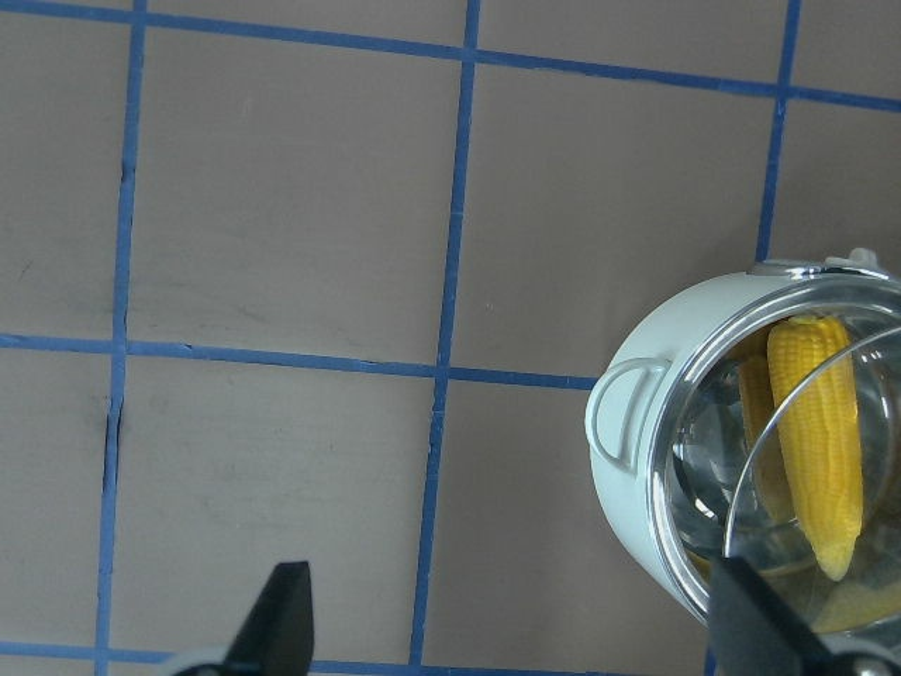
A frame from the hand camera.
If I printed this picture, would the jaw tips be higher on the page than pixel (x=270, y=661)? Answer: Yes.
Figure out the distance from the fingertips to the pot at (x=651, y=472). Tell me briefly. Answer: About 0.237 meters.
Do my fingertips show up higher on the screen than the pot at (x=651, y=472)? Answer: No.
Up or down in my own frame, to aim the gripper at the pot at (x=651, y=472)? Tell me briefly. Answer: Move the gripper down.
